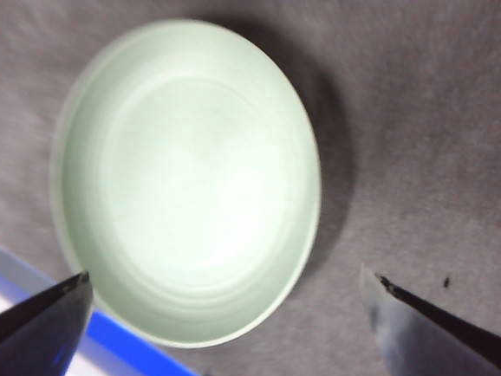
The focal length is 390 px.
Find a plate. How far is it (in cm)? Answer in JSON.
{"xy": [190, 178], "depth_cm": 26.5}
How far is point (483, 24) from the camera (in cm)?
18.3
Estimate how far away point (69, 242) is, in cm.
29.2
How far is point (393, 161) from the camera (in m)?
0.206
